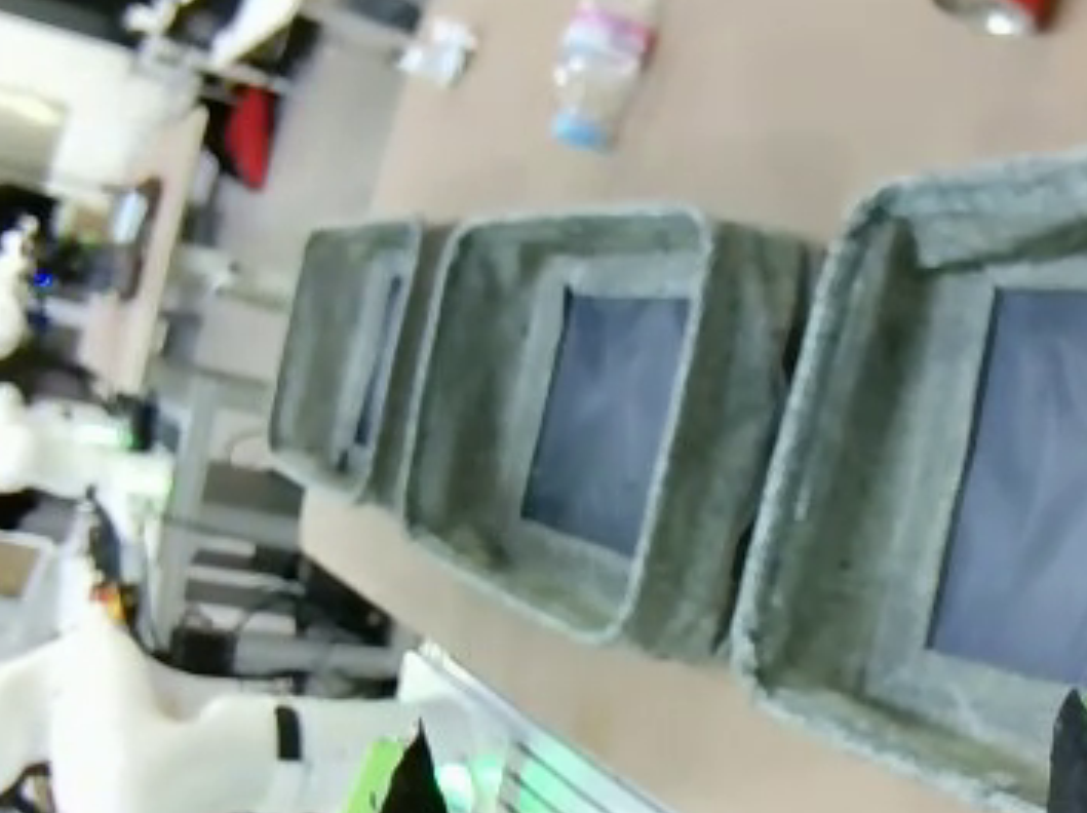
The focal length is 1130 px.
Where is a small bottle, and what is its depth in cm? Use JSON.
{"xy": [611, 35], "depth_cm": 72.6}
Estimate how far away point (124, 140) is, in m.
5.33
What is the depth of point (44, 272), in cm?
231.4
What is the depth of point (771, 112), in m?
0.63
